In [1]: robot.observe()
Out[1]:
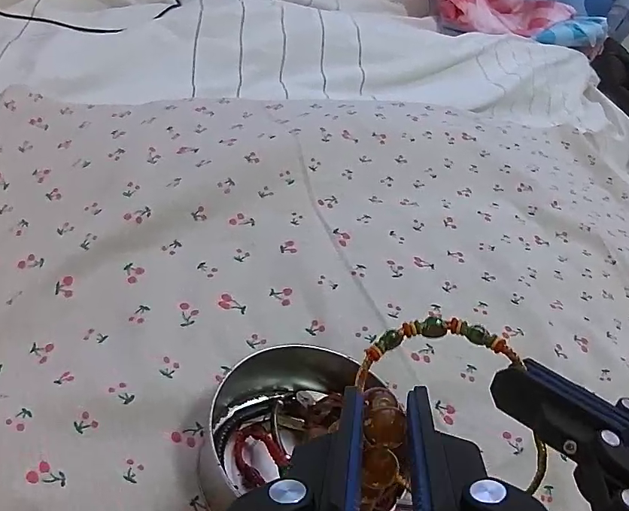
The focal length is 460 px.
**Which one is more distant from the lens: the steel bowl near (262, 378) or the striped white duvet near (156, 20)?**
striped white duvet

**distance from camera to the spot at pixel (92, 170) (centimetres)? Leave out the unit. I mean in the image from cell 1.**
31.3

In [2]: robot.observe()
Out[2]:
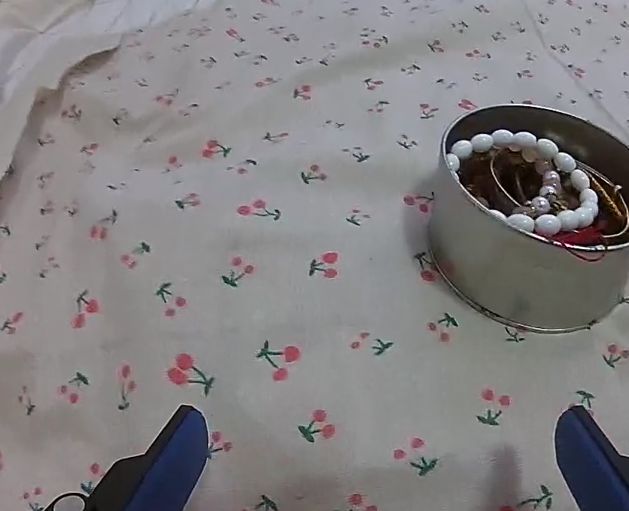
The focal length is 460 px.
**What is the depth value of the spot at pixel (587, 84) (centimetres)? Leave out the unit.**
27.0

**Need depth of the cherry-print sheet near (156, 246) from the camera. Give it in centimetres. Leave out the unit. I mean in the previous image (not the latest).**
29.5

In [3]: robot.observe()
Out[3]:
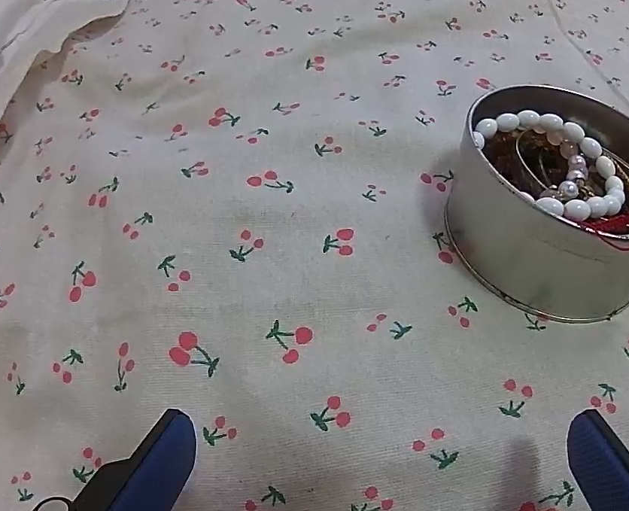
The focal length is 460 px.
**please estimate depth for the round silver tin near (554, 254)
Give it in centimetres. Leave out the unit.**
13.8

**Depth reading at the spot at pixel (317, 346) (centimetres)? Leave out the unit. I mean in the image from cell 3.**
15.2

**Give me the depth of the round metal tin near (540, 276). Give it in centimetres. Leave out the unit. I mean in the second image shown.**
14.7

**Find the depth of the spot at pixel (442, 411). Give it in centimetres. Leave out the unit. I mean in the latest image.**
13.3

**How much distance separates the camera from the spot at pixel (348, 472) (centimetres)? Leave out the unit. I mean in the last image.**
12.7

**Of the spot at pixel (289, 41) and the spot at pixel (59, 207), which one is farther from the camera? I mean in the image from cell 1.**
spot at pixel (289, 41)

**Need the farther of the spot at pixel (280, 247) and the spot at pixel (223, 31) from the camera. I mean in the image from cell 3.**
spot at pixel (223, 31)

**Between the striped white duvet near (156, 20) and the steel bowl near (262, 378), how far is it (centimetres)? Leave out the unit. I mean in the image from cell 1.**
45.6

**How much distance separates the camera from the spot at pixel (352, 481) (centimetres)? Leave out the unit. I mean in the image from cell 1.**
7.9

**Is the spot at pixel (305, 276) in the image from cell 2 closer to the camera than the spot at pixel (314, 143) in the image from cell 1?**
yes

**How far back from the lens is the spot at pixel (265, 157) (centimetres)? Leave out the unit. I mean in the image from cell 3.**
19.8

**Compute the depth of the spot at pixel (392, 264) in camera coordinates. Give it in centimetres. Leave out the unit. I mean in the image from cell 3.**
17.0

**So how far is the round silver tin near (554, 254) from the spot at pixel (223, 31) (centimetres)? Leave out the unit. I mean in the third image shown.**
27.5

